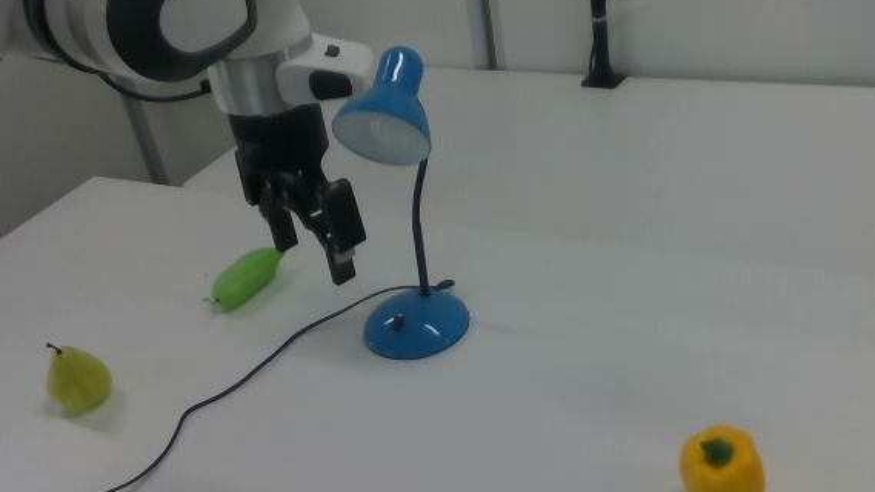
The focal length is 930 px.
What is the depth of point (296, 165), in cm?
76.8
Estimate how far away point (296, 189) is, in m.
0.793
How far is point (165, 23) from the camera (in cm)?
61.6
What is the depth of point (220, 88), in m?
0.730
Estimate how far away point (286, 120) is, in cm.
74.8
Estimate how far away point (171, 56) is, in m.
0.628
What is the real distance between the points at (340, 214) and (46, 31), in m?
0.252
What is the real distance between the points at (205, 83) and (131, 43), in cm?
14.7
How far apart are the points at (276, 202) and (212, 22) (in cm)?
23.2
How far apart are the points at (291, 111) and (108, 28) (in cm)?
18.3
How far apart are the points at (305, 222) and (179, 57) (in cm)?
20.1
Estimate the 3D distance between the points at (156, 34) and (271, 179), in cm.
21.3
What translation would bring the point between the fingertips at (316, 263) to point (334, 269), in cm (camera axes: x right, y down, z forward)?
2.5, 0.6, -4.7
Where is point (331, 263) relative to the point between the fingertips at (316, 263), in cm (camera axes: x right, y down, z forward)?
2.3, 0.0, -5.1
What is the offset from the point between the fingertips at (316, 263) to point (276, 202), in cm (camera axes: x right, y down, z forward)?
-3.3, -5.6, -1.8
